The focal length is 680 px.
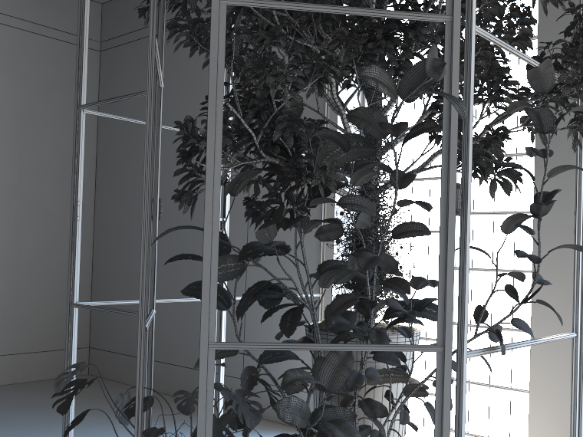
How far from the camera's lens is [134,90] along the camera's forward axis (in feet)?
24.6

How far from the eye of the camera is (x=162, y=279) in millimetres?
6991

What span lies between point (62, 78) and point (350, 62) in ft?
17.6

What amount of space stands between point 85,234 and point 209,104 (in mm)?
6051

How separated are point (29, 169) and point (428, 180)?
4.33m

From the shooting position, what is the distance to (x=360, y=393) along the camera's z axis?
324 centimetres

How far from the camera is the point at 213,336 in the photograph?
83.7 inches

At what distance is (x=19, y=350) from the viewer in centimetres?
717

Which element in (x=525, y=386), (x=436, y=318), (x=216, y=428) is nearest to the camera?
(x=216, y=428)

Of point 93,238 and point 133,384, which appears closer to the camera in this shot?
point 133,384

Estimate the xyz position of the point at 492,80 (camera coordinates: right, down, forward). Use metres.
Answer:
(0.95, -0.65, 3.27)

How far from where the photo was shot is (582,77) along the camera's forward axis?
283 cm

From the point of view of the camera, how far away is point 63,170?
760 cm

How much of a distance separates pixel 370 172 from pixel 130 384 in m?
5.46

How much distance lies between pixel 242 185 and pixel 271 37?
0.70 meters

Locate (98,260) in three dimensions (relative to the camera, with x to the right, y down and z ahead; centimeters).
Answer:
(-222, 48, 778)

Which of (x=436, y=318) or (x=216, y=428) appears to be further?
(x=436, y=318)

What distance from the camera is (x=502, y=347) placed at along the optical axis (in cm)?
239

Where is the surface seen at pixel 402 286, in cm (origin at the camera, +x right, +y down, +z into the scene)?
(37, 23, 230)

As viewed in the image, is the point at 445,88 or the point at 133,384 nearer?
the point at 445,88

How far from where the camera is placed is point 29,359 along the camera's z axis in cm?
725

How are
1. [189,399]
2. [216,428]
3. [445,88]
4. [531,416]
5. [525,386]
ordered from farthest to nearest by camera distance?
1. [525,386]
2. [531,416]
3. [189,399]
4. [216,428]
5. [445,88]

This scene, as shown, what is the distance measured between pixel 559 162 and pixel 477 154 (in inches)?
59.1
